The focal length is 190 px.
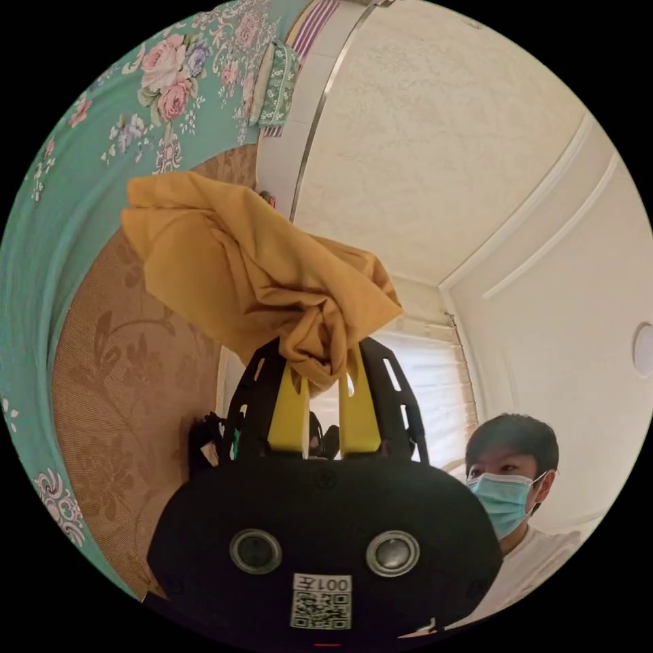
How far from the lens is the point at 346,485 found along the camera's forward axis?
0.04m

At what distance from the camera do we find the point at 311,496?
42mm

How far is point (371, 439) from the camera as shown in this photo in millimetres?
64
